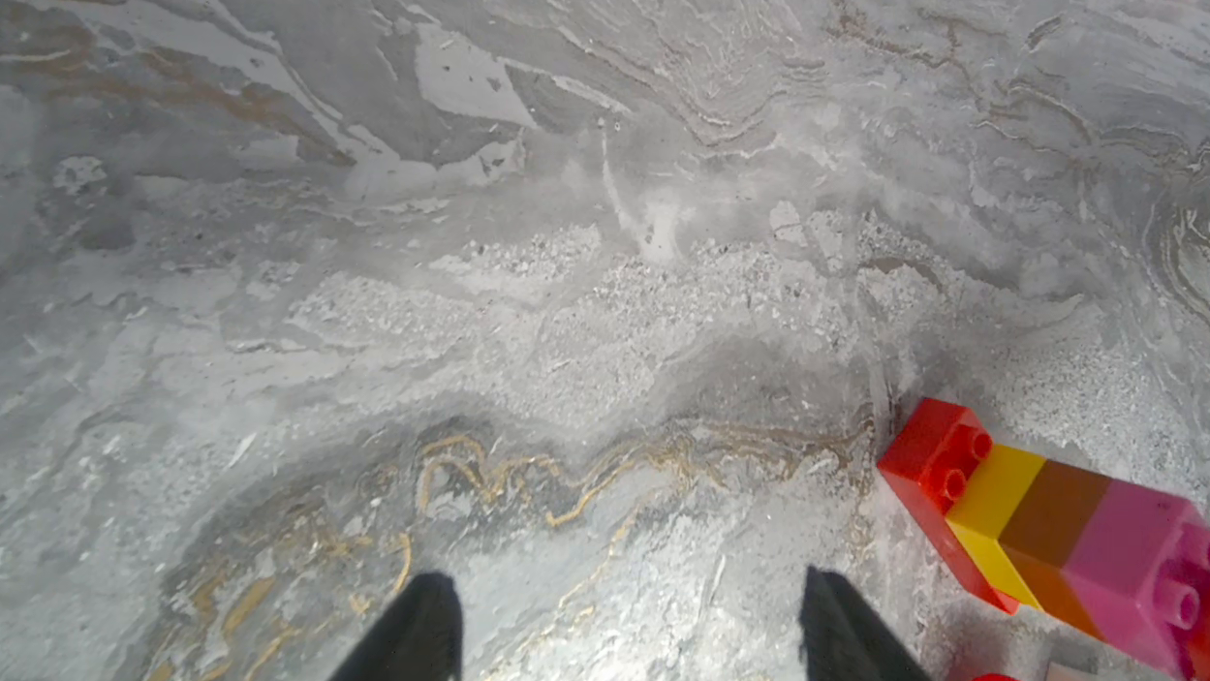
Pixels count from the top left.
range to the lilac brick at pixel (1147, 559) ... 167 millimeters.
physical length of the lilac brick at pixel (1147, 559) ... 44 millimeters.
